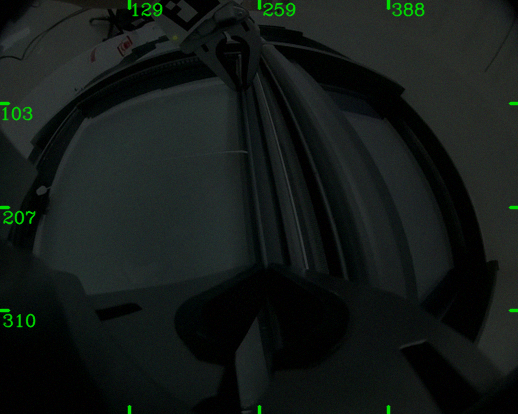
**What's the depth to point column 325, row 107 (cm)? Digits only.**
14.7

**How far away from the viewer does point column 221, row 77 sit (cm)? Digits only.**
16.6

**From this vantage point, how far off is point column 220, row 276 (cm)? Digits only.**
16.5

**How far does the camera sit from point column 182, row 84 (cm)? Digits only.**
32.0

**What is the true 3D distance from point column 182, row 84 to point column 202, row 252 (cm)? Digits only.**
50.4

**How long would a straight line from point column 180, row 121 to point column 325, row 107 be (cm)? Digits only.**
30.7

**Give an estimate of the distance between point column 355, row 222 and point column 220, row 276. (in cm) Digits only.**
16.0

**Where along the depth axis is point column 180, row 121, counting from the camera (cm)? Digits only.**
26.7

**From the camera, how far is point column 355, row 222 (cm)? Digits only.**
9.4

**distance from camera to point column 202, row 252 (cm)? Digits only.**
17.4

